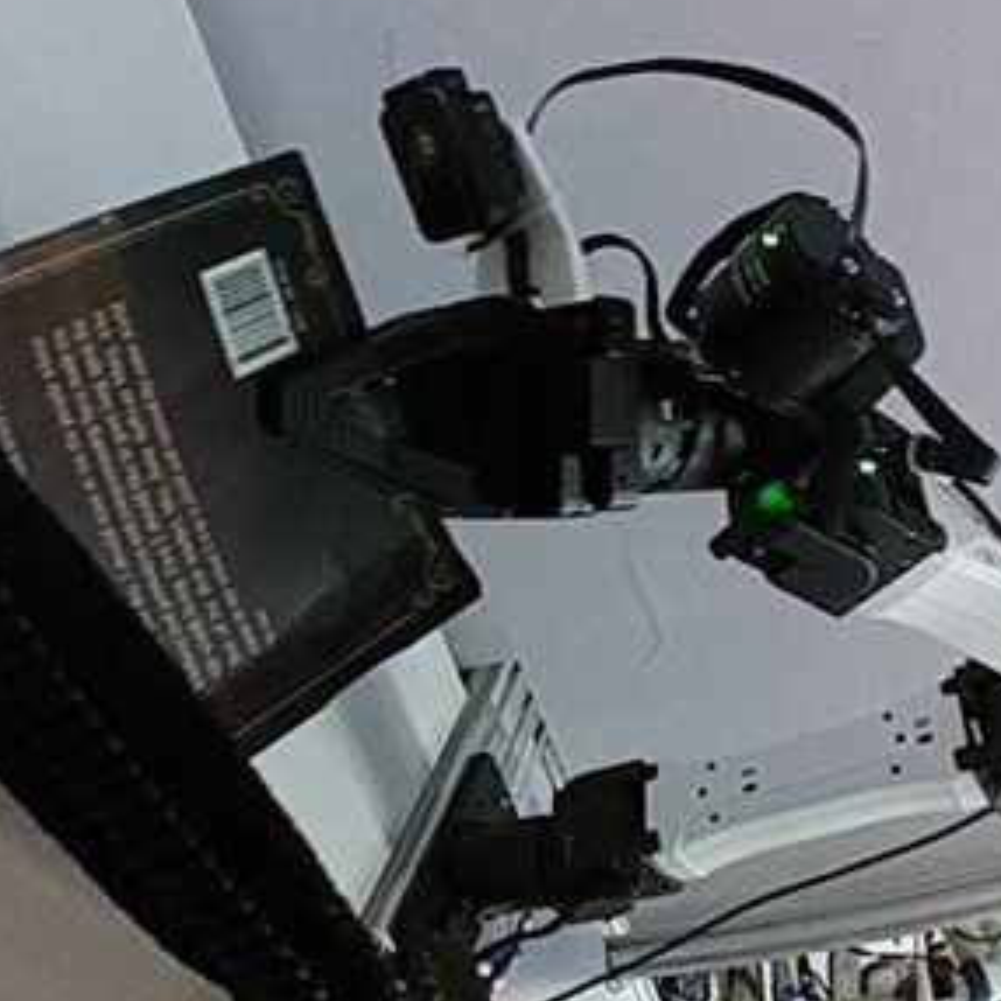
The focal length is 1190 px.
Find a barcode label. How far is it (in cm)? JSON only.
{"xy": [250, 320], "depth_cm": 32.5}
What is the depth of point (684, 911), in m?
0.916
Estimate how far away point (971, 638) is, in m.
0.487
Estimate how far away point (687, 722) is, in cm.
87.0
